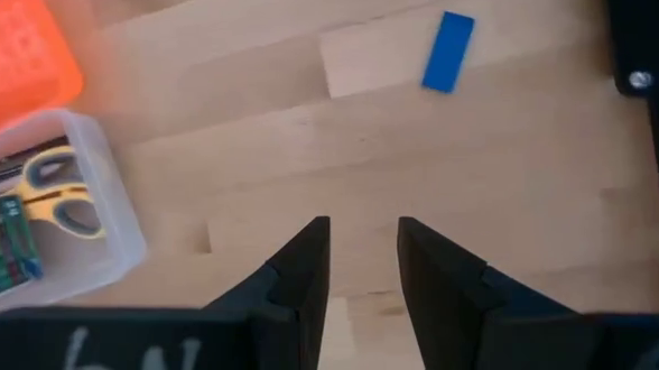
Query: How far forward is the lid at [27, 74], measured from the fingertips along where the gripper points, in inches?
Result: 8.4 inches
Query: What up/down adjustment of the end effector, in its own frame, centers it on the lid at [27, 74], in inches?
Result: Up 0.9 inches
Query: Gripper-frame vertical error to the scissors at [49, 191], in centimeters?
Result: Down 6.2 centimeters
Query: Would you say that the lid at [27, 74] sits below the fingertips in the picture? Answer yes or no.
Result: No
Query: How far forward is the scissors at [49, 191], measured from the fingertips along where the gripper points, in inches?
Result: 6.6 inches
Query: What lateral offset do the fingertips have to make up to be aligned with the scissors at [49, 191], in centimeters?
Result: Left 23.7 centimeters
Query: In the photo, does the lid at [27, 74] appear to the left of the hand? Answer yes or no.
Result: Yes
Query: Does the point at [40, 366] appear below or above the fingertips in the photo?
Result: Below
